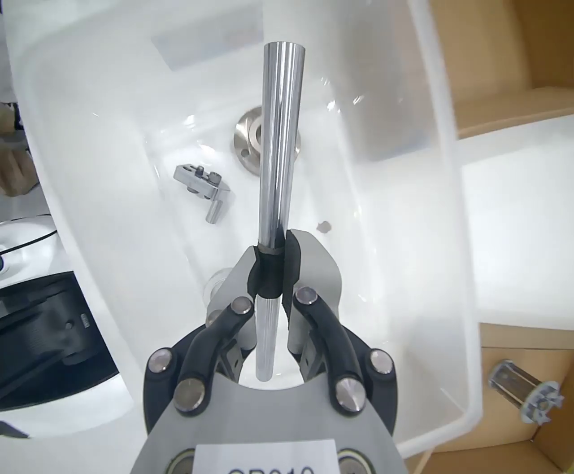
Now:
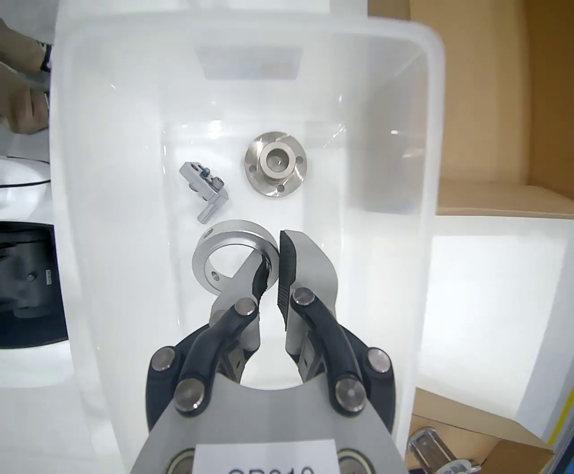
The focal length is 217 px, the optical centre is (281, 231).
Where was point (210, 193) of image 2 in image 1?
[211, 189]
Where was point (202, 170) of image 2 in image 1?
[195, 170]
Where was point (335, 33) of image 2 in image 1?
out of view
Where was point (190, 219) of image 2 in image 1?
[199, 223]
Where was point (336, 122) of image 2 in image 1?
[317, 77]
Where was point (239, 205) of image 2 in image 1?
[242, 194]
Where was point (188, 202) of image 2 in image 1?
[191, 206]
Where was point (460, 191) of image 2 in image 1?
[470, 112]
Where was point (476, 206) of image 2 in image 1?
[494, 119]
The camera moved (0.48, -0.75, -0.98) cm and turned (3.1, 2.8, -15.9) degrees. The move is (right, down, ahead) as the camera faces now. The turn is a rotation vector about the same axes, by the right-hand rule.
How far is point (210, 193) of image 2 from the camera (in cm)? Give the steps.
In image 1: (211, 189)
Lens distortion: small
With the camera's turn undone = (211, 189) rotated by (-3.1, -2.8, 15.9) degrees = (213, 181)
Shift in y = 181 - 193 = -12 px
Pixels from centre = 181 - 231 = -50 px
Depth = (focal length * move down - pixels from centre * move ahead) / shift = (217 * (-0.75) - (-50) * (-0.98)) / (-12) = (-162.75 - 49) / (-12) = -211.75 / (-12) = 17.6 cm
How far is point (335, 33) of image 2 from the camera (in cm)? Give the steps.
In image 1: out of view, so can't triangulate
Depth ~ 10.7 cm
